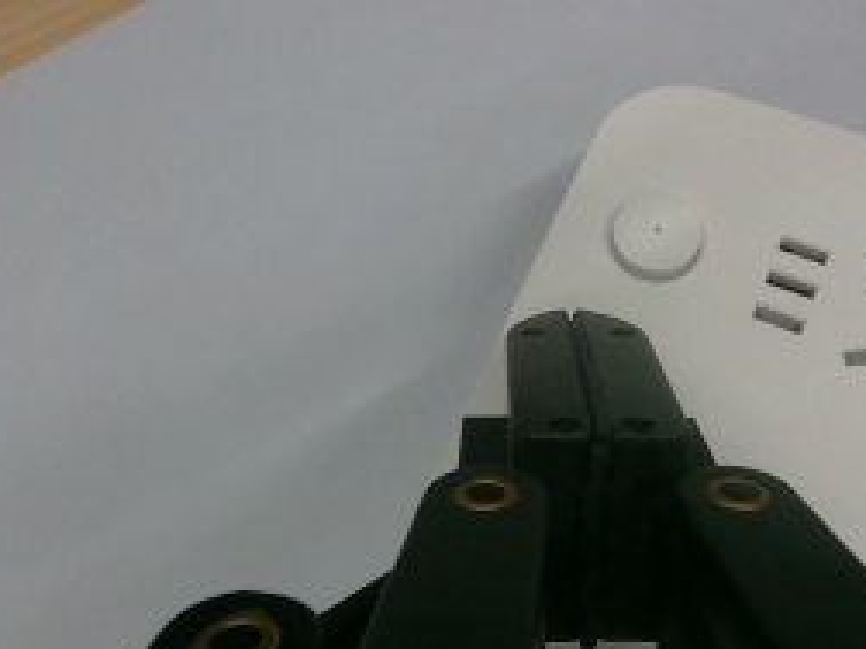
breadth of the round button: 14 mm.
